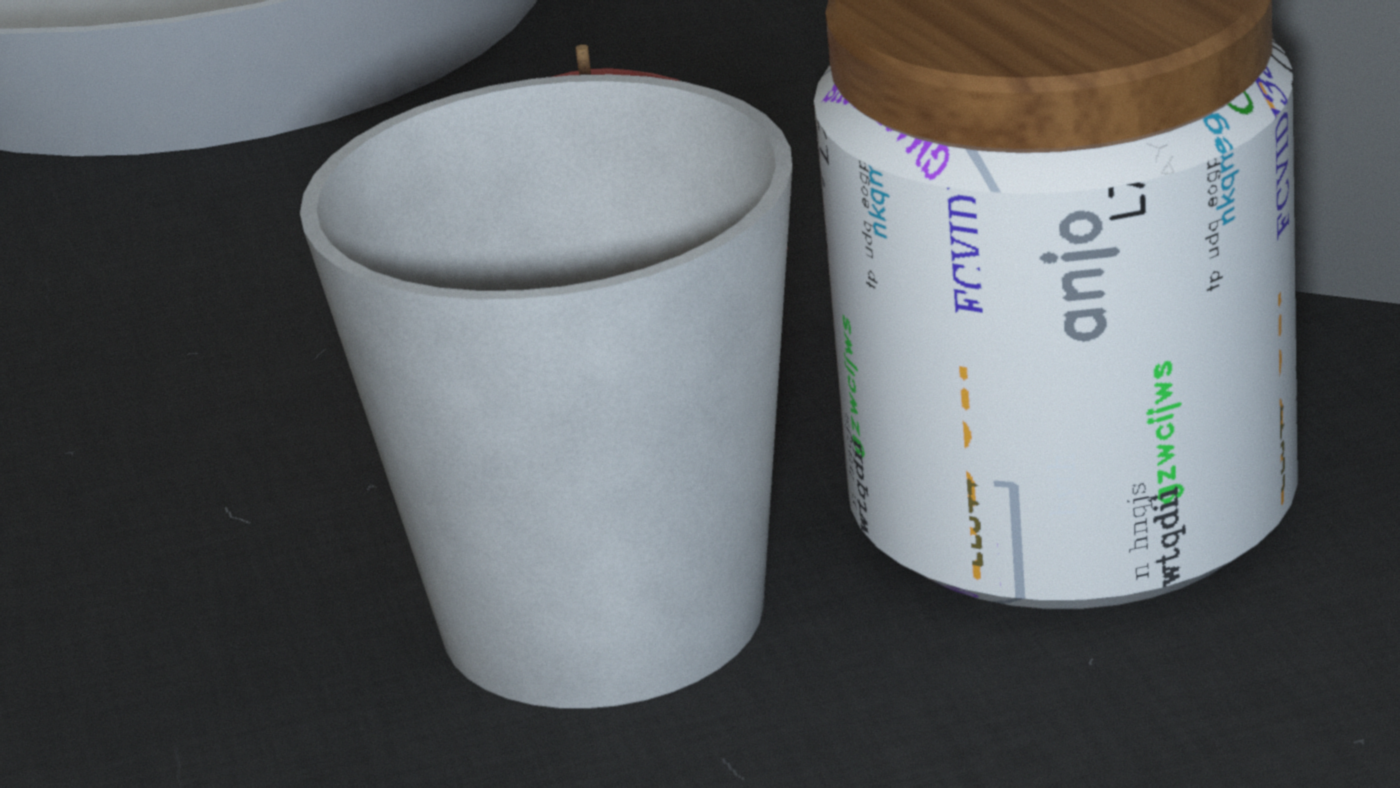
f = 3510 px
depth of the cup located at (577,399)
Approximately 61.3 cm.
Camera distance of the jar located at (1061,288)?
It's roughly 63.0 cm from the lens.
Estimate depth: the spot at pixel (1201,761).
Around 62.6 cm.
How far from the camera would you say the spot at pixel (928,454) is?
Estimated at 65.9 cm.
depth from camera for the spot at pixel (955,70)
Around 62.1 cm.
